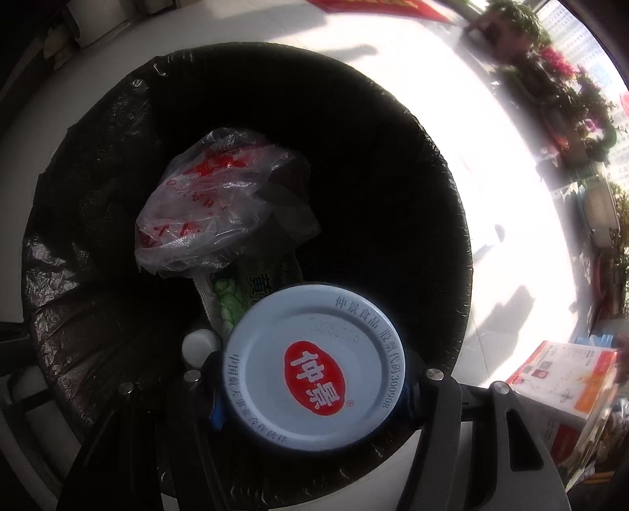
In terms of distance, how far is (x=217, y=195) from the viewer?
13.3 centimetres

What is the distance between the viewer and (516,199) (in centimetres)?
47.1

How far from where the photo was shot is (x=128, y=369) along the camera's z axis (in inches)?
5.19

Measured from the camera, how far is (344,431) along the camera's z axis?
6.3 centimetres

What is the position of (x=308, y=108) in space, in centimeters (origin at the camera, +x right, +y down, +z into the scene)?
(-0.3, -9.5, 12.2)

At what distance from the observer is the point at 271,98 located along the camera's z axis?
121mm

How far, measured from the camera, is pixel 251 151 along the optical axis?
138mm

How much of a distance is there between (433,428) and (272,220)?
14.0 cm

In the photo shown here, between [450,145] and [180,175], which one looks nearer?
[180,175]

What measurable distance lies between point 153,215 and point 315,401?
137 millimetres

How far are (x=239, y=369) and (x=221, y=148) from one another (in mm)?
135

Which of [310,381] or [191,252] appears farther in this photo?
[191,252]

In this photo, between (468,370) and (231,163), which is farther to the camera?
(468,370)

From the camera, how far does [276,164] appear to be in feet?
0.46

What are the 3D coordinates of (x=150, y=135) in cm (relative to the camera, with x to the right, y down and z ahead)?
(-11.1, -9.0, 11.9)

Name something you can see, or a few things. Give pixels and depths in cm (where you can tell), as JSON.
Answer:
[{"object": "green wrapper", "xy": [252, 291]}, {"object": "small white cap", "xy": [199, 346], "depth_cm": 17.0}, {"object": "open black-lined trash bin", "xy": [440, 165]}, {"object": "pale blue lid", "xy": [315, 366], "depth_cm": 6.9}]

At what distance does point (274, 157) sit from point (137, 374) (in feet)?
0.62

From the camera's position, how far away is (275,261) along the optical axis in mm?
178
